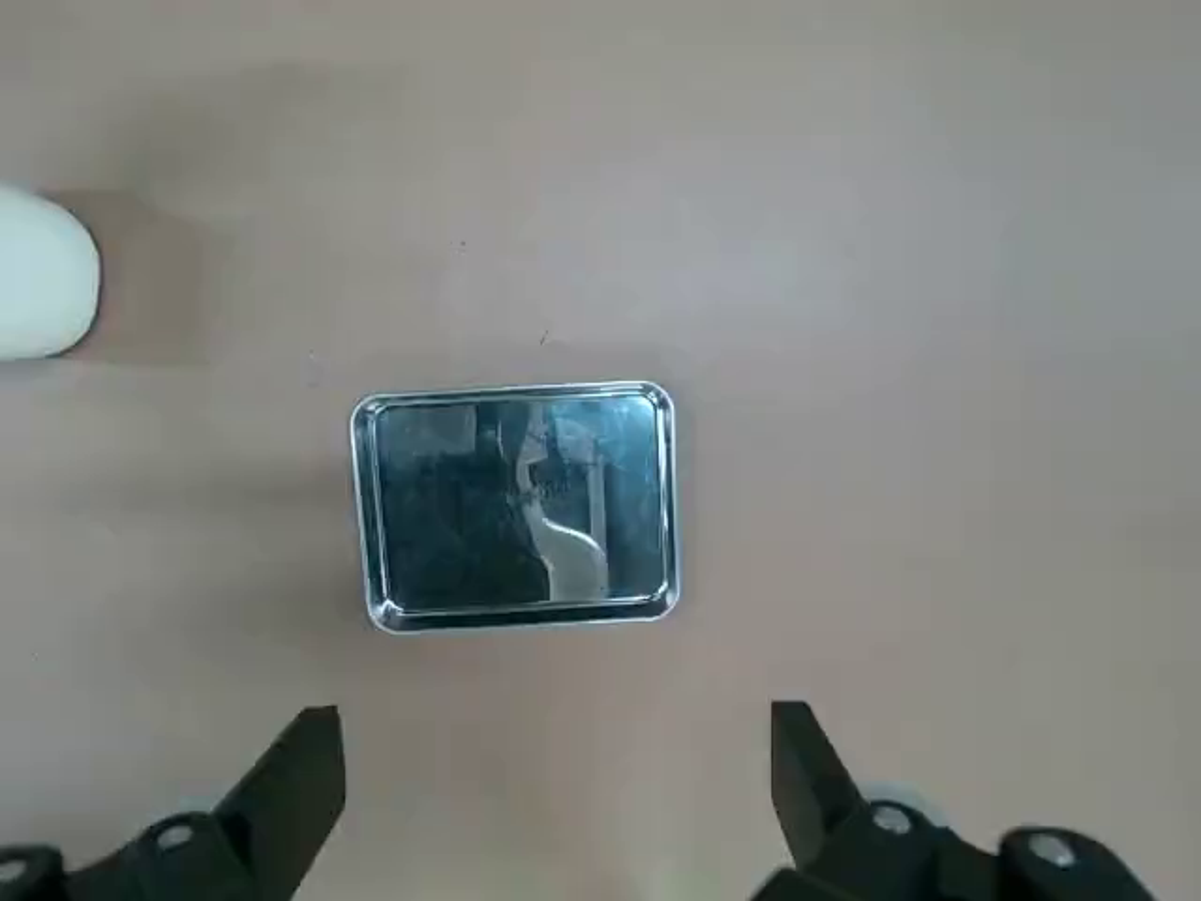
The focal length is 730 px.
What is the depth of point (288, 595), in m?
0.628
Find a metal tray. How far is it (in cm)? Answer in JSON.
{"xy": [518, 505], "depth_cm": 61.6}
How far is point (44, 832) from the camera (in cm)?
64.9
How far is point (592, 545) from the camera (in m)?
0.623
